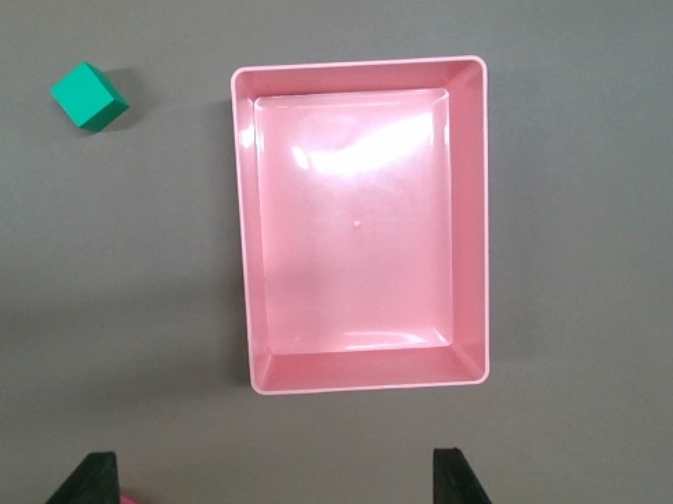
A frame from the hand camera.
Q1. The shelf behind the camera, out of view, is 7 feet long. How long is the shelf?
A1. The shelf is 7 feet long.

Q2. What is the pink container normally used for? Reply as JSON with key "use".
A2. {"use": "holding or storing small items"}

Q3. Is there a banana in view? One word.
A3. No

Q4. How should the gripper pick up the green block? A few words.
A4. Grip two opposite sides gently.

Q5. How far off is the surface at [549, 416] from the pink bin at [248, 231]?
A5. about 43.4 centimeters

